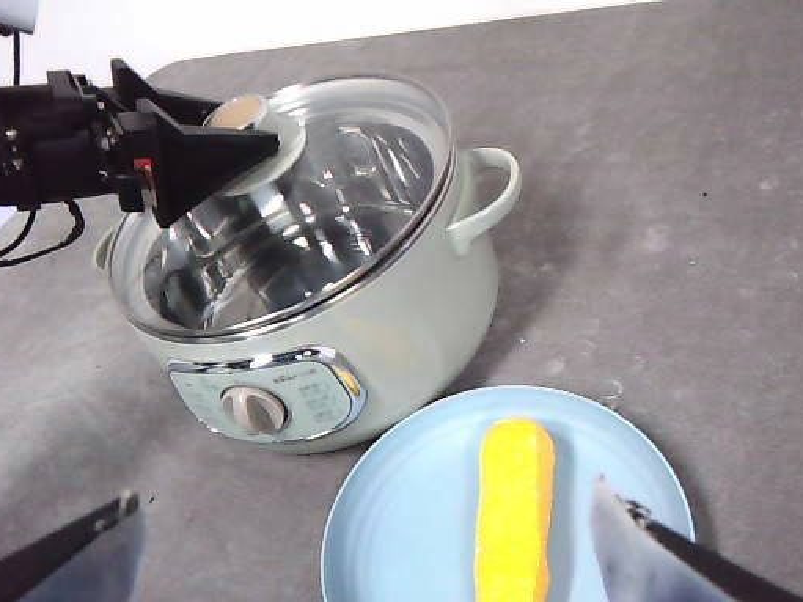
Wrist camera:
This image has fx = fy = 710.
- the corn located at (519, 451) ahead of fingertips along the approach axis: 0.242 metres
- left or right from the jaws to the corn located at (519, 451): right
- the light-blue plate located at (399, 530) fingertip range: 0.309 metres
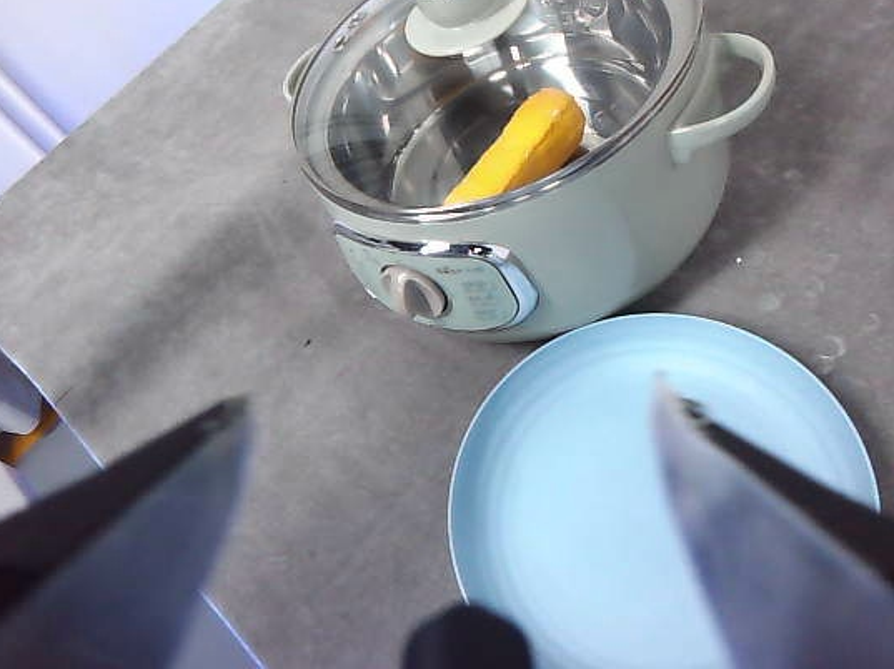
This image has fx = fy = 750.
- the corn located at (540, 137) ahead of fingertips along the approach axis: 0.335 metres
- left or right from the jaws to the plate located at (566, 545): right
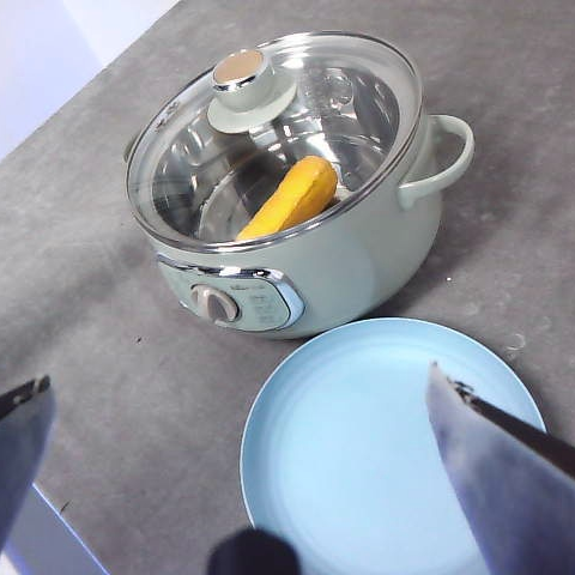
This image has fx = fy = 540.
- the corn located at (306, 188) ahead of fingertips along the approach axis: 0.335 metres
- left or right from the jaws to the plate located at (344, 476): right
